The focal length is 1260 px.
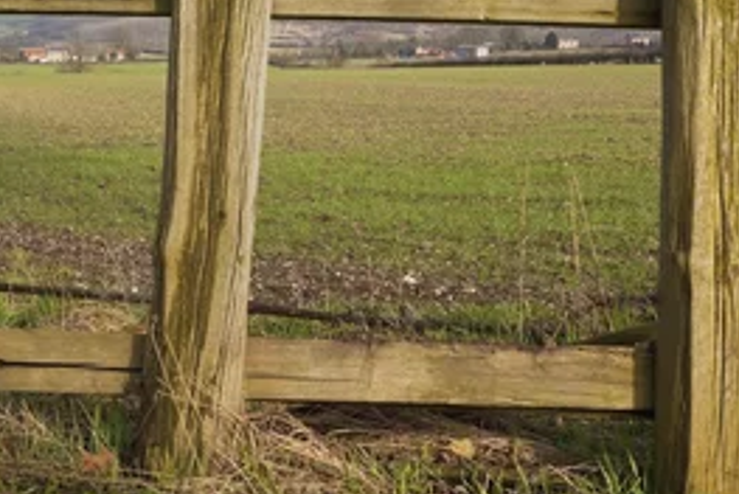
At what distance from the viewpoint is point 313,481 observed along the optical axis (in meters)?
3.77

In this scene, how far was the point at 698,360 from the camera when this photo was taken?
12.4 feet

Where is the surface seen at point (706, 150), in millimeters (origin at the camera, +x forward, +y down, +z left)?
(3735, -283, -959)

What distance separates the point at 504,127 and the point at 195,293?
20.0 meters

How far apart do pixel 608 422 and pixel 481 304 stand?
3.36m

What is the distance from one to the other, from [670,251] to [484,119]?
857 inches

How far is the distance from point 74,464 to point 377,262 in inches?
261

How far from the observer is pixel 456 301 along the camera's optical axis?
8.14m

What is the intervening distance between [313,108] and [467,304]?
2130cm

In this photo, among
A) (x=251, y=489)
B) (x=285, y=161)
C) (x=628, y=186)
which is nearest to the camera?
(x=251, y=489)

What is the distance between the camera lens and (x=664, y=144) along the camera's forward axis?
3.94 metres

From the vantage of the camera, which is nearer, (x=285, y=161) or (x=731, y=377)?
(x=731, y=377)

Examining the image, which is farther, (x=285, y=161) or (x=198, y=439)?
(x=285, y=161)

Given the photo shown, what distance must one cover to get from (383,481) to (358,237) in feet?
26.1

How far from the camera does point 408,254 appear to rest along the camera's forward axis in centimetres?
1071

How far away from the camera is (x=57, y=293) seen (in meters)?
6.05

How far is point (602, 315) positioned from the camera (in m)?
6.26

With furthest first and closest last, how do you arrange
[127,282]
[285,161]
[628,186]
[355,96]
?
[355,96] → [285,161] → [628,186] → [127,282]

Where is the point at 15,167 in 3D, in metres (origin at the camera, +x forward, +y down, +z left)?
(18.30, -1.17, 5.24)

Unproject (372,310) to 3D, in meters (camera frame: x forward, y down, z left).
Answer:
(6.95, 0.34, -0.01)

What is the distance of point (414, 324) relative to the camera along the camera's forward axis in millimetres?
6484

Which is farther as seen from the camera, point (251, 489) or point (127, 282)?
point (127, 282)

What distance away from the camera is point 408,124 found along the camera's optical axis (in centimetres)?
2432
